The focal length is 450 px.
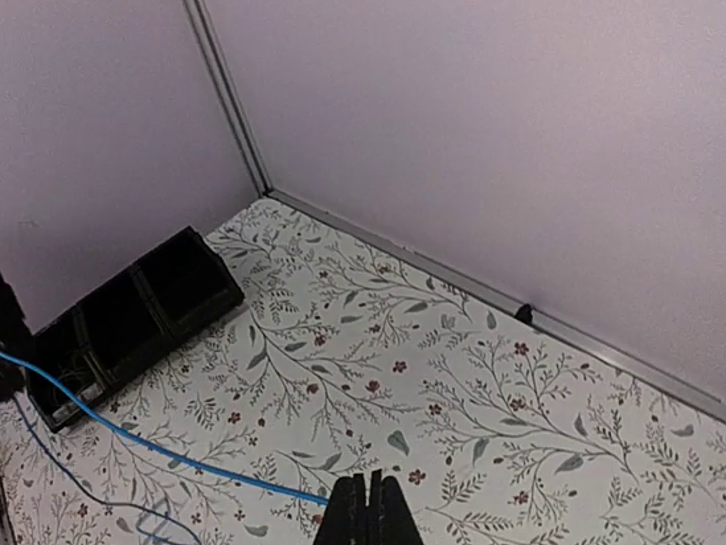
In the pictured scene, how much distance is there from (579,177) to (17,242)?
852 mm

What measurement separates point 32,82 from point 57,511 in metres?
0.649

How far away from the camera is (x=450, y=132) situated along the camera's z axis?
0.486 metres

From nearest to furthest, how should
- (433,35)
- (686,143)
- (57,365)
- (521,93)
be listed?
(686,143) < (521,93) < (433,35) < (57,365)

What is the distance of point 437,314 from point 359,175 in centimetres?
24.7

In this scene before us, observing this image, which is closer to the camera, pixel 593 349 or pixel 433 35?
pixel 433 35

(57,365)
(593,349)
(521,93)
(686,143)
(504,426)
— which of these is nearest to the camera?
(686,143)

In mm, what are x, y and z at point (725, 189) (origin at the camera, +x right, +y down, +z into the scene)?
(296, -66, 281)

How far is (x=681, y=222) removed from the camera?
331 millimetres

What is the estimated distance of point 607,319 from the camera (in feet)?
1.540

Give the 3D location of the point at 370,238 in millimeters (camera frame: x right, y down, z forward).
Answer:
(13, -54, 722)

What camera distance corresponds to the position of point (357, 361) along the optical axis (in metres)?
0.548

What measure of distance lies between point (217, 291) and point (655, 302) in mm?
569

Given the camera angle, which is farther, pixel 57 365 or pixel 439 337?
pixel 57 365

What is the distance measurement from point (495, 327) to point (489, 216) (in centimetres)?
13.6

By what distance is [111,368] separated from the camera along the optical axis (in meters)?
0.565

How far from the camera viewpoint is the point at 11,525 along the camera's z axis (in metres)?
0.435

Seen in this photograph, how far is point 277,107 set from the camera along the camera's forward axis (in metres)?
0.727

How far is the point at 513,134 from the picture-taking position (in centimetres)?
42.3

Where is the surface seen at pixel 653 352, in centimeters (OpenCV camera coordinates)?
(33.4, 9.4, 44.0)

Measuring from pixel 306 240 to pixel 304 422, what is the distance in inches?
13.51

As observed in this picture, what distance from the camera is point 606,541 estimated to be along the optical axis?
0.323 m

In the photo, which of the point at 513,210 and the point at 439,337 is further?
the point at 439,337
